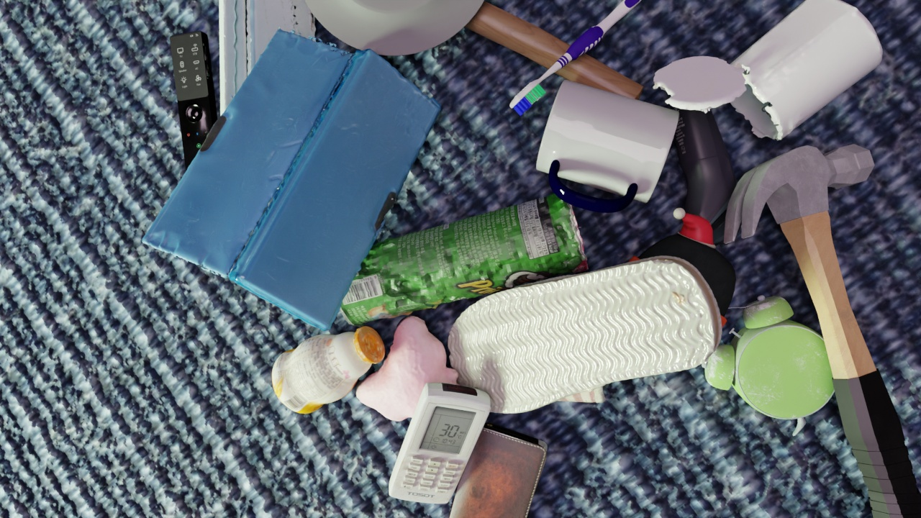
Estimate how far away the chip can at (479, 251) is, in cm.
58.6
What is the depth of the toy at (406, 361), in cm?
60.8
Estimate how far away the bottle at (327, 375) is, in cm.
60.7
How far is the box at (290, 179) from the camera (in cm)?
54.9
